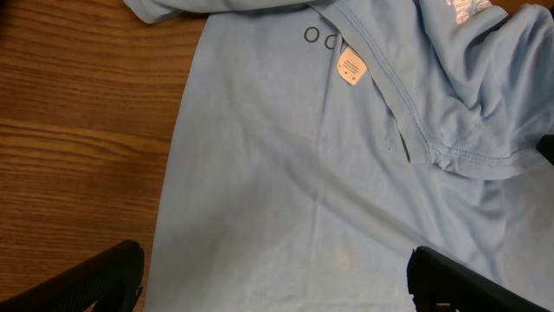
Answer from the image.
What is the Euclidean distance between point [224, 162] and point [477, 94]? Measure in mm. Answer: Approximately 268 mm.
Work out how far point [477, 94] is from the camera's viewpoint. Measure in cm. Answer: Approximately 29.0 cm.
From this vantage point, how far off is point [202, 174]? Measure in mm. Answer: Approximately 240 mm.
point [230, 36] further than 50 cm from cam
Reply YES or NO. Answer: NO.
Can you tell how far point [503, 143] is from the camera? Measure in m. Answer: Approximately 0.300 m.
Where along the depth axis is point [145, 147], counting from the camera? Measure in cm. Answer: Approximately 23.0 cm.
